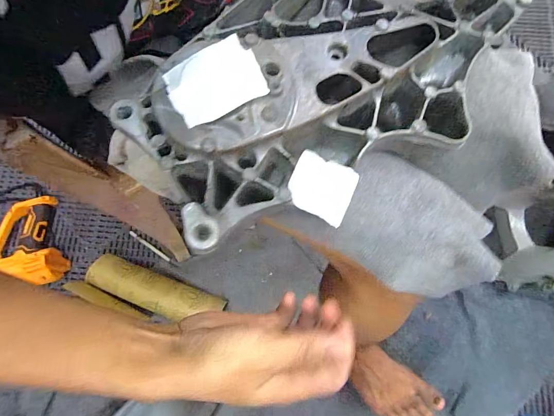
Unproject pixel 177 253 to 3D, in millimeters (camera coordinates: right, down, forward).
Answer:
(-216, 99, 682)

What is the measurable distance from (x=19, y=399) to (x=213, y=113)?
0.735 meters

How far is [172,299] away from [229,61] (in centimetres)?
53.2

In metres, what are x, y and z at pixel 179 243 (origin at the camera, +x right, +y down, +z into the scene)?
(-0.199, 0.072, 0.644)

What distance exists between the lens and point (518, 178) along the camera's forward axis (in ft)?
0.993

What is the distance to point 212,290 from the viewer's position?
703mm

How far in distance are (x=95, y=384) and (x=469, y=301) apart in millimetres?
733

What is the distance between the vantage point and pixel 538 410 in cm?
64.4

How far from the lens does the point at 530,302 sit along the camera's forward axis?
2.209 ft

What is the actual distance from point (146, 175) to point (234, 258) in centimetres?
40.7

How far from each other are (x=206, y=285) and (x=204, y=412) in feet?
0.944

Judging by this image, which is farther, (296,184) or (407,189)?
(407,189)

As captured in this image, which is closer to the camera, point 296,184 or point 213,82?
point 213,82

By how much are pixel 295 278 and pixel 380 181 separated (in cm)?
48.1

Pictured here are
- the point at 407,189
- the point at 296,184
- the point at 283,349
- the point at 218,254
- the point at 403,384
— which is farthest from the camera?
the point at 218,254

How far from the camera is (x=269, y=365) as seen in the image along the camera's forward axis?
0.206 metres

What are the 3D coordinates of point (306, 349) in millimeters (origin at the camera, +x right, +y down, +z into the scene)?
(20, 94, 209)

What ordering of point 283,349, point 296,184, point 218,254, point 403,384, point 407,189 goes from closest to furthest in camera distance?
point 283,349
point 296,184
point 407,189
point 403,384
point 218,254

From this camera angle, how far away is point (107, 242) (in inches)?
28.79

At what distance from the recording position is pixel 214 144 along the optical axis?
223mm

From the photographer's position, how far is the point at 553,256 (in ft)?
1.973

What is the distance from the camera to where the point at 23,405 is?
1.985 ft
